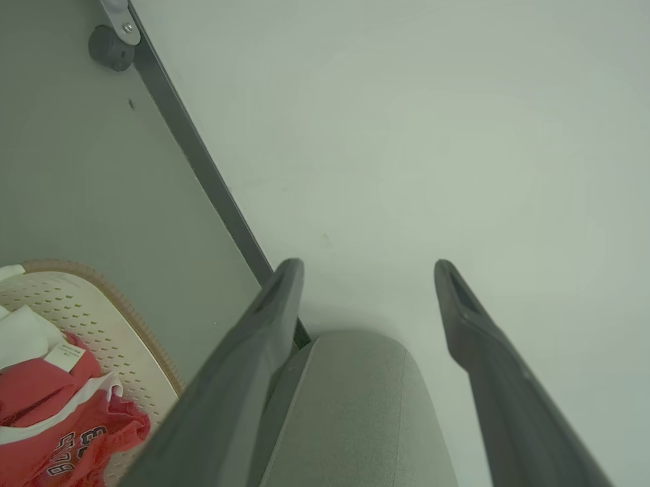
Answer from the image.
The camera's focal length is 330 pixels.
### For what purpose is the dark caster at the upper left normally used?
Allowing furniture or equipment to roll

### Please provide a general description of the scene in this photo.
The view looks down past two grey gripper fingers toward a plain, pale surface and a grey floor, with a dark strip running along the boundary between them. At the lower left, a light-coloured perforated basket holds red and white fabric items. A dark caster wheel is visible at the upper left.

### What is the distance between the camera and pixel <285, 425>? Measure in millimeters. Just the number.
652

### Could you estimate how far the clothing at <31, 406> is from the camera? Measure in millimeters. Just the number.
346

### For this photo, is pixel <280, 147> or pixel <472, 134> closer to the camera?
pixel <472, 134>

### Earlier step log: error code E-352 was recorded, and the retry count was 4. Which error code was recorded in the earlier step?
E-352

